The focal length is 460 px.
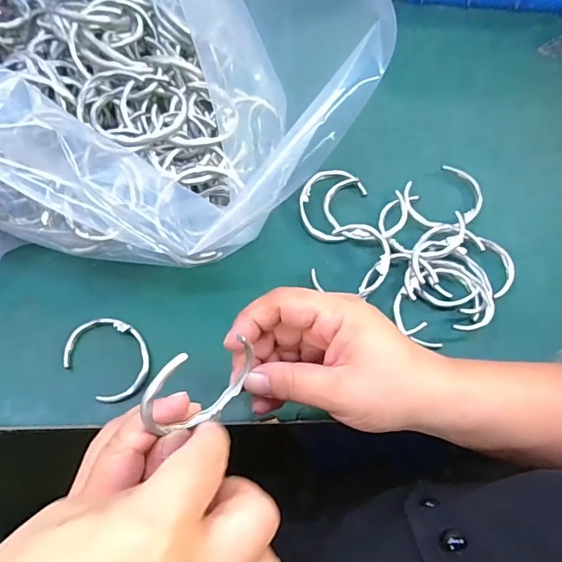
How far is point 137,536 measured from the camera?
0.14 metres

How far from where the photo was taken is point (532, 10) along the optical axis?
18.60 inches

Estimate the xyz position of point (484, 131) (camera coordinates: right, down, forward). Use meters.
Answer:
(0.183, -0.133, 0.427)

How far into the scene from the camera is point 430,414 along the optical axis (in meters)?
0.23

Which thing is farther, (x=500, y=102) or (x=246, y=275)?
(x=500, y=102)

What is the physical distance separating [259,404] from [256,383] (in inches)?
0.78

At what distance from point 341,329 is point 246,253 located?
0.16 meters

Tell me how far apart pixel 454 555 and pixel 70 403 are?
26.4cm

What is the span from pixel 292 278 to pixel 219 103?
0.15m

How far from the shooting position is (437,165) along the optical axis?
1.349 feet

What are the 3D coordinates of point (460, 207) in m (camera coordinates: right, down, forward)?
(0.150, -0.060, 0.389)

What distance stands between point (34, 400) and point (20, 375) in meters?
0.02

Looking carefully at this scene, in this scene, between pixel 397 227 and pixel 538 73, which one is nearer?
pixel 397 227

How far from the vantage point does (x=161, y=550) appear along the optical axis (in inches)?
5.41

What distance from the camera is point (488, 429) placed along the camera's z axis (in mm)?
237

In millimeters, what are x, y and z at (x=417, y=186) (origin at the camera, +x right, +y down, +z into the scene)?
(116, -79, 399)

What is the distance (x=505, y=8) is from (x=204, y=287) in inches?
16.19

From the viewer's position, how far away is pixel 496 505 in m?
0.21

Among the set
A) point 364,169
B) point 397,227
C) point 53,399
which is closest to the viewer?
point 53,399

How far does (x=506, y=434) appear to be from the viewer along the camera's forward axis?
0.24m

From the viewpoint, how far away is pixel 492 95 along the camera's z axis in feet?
1.46

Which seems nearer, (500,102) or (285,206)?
(285,206)

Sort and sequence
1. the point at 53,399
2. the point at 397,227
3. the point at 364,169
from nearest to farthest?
the point at 53,399 → the point at 397,227 → the point at 364,169
